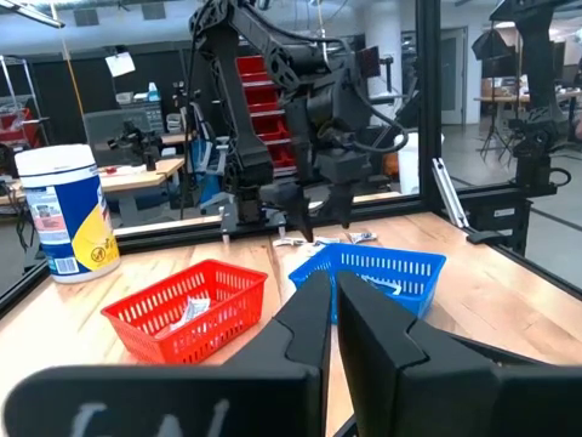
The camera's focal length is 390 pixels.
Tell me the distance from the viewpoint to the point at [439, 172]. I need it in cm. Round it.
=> Estimated at 74 centimeters.
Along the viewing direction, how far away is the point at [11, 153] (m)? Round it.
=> The point at [11, 153] sits about 2.24 meters away.
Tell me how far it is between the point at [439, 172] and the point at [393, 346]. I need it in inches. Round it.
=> 29 inches or so.
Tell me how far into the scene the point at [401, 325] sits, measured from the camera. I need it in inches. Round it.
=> That's 3 inches.
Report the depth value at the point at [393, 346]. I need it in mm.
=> Close to 65 millimeters.
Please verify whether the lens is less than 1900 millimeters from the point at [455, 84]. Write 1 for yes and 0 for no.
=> 0
